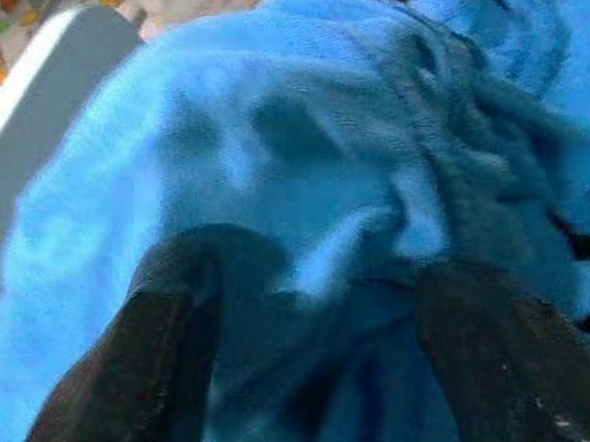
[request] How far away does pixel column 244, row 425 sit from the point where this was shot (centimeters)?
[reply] The depth is 10.6 centimeters.
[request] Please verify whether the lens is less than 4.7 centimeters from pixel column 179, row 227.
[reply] Nope.
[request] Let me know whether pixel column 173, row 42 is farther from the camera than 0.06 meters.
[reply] Yep.
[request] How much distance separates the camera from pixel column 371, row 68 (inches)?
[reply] Approximately 4.7 inches.
